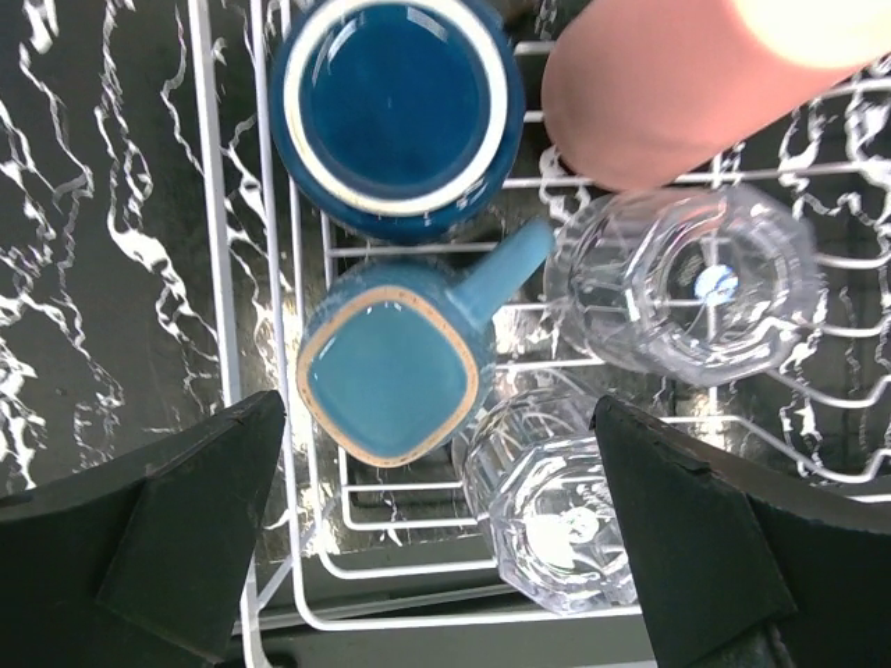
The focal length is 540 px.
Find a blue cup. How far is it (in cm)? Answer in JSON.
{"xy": [397, 105], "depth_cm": 17.2}
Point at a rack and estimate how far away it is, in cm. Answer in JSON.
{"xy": [852, 91], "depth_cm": 28.5}
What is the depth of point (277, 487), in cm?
28.7
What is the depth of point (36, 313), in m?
0.272
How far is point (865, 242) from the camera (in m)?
0.293
